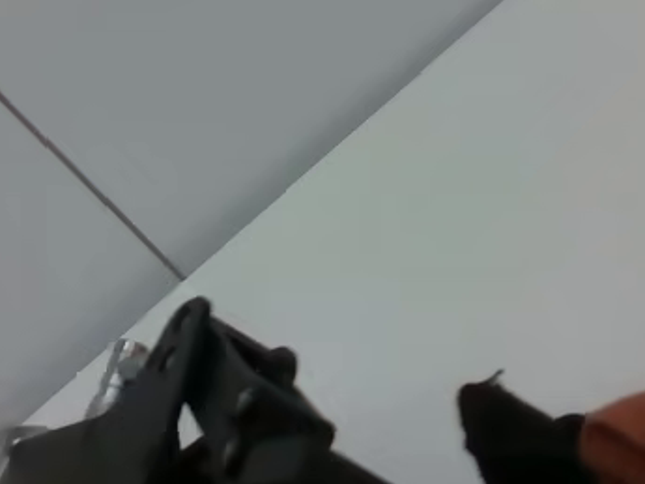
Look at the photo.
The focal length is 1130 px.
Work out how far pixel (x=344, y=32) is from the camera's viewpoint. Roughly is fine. Maybe 28 inches.
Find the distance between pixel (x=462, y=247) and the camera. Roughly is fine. The depth is 24 inches.
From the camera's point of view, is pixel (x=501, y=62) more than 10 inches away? yes
